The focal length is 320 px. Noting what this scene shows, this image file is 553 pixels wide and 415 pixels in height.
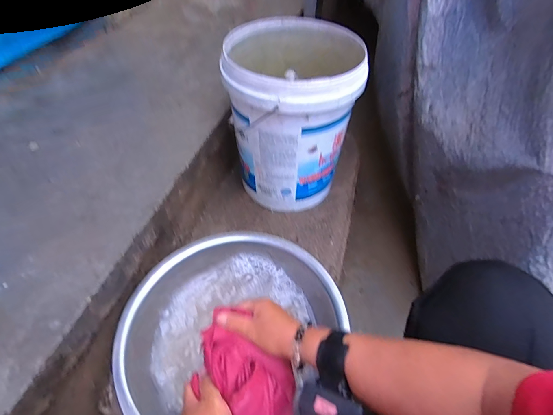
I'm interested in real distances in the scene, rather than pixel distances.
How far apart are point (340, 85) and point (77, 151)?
554mm

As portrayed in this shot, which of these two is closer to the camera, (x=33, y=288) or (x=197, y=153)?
(x=33, y=288)

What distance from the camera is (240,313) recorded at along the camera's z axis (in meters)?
0.461

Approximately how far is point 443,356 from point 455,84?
1.850ft

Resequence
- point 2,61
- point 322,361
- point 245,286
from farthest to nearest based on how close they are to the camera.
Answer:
point 2,61, point 245,286, point 322,361

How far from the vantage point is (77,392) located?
0.515 meters

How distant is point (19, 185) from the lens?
1.988ft

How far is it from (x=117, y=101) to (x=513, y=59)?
85.5cm

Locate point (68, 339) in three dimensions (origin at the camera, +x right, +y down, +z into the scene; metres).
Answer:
(-0.289, 0.183, 0.441)

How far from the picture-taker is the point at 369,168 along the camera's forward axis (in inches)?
44.50

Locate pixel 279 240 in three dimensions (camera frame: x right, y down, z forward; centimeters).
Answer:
(0.6, 6.8, 64.8)

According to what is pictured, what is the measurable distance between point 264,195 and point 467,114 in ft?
1.563

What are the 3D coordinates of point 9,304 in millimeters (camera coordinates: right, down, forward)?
(-386, 141, 458)

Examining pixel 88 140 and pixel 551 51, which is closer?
pixel 551 51

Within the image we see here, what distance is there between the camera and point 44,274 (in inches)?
19.29

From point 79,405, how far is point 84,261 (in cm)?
24.7

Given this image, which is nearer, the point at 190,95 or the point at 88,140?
the point at 88,140

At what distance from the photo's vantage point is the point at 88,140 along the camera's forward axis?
69.5cm

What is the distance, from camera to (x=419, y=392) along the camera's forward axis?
12.20 inches

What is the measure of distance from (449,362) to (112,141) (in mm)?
722

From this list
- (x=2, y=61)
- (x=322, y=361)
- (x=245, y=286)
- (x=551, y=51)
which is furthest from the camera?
(x=2, y=61)

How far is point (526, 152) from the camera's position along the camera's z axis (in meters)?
0.499

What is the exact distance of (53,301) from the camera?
46.2cm
